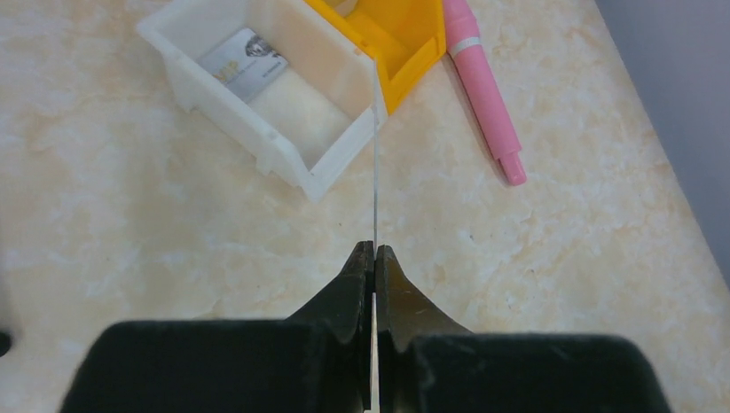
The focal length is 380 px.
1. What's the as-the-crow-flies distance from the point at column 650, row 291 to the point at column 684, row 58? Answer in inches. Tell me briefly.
Around 13.8 inches.
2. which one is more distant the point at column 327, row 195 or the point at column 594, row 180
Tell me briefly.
The point at column 594, row 180 sits farther back.
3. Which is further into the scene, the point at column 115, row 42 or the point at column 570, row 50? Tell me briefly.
My answer is the point at column 570, row 50.
